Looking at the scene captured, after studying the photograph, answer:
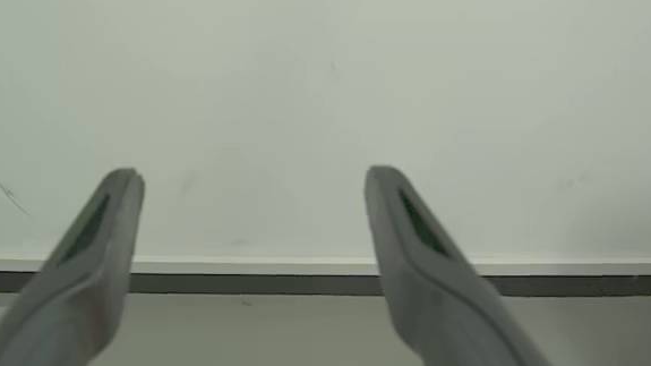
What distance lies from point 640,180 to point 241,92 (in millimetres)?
610

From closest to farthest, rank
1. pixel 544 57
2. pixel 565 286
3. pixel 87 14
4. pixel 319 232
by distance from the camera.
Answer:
pixel 87 14 < pixel 544 57 < pixel 319 232 < pixel 565 286

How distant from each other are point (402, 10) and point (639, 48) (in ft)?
1.069

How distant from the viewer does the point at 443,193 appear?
2.834 feet

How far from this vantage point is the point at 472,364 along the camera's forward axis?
7.1 centimetres

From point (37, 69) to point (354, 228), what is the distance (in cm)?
52.0

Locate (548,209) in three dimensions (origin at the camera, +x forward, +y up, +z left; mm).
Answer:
(900, -37, -335)

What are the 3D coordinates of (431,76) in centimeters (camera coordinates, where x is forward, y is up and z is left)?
(77.0, 14.6, -14.3)

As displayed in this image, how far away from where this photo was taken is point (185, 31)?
0.697 meters

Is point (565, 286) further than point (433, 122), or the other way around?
point (565, 286)

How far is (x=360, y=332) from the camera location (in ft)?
2.832

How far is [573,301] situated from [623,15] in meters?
0.458

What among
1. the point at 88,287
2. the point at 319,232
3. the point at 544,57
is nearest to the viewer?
the point at 88,287

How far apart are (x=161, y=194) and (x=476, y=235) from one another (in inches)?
19.24

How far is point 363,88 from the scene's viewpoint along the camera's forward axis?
0.767m

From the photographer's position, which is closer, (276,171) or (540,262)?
(276,171)

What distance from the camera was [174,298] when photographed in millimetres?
888

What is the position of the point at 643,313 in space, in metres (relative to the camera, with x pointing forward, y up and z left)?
(0.958, -0.203, -0.497)

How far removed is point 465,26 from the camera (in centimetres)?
74.0

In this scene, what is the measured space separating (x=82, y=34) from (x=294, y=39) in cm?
28.3

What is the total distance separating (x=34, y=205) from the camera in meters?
0.795

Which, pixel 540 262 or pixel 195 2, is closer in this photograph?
pixel 195 2

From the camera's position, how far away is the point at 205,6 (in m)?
0.684
